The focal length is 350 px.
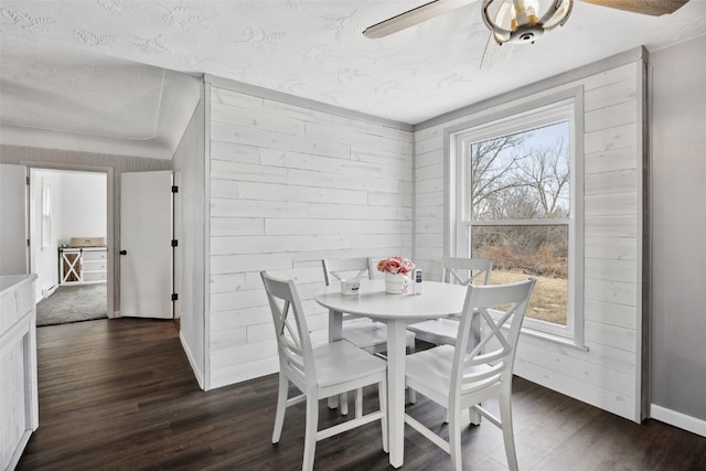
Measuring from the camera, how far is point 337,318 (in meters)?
2.24

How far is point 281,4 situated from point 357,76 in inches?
36.8

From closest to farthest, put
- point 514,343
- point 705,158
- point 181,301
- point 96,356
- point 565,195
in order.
point 514,343, point 705,158, point 565,195, point 96,356, point 181,301

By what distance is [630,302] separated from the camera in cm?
220

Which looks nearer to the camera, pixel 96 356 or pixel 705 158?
pixel 705 158

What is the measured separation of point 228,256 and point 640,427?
2.93 m

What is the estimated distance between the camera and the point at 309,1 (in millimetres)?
1736

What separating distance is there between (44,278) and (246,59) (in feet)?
19.6

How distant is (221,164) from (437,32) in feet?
5.74

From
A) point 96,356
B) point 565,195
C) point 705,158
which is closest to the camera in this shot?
point 705,158

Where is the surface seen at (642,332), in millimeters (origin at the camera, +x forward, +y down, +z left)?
(2168, 600, -1791)

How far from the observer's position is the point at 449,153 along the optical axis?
134 inches

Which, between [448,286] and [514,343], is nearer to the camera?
[514,343]

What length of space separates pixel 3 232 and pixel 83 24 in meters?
3.64

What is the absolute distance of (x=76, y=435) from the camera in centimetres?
202

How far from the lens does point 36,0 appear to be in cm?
171

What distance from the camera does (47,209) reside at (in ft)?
20.6

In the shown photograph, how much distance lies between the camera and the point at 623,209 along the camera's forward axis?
223 cm

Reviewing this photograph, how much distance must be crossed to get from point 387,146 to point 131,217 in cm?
353

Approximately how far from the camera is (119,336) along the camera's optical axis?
382cm

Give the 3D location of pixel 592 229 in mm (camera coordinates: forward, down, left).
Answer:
(2381, -37, -1630)

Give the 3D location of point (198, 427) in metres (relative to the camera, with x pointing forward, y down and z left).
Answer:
(2.11, 1.16, 0.93)

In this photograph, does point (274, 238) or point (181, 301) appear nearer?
point (274, 238)
